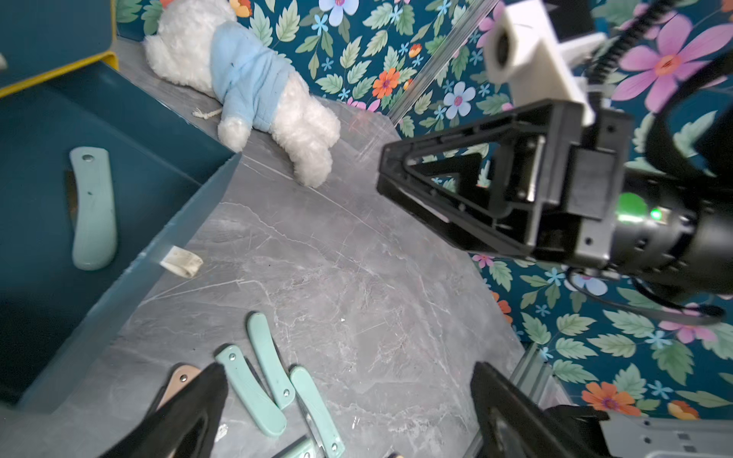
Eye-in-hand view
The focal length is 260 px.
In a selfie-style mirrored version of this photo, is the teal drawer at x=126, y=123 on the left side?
No
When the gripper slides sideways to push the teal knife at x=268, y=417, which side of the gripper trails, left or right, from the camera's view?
Right
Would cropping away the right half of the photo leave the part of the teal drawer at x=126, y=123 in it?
Yes
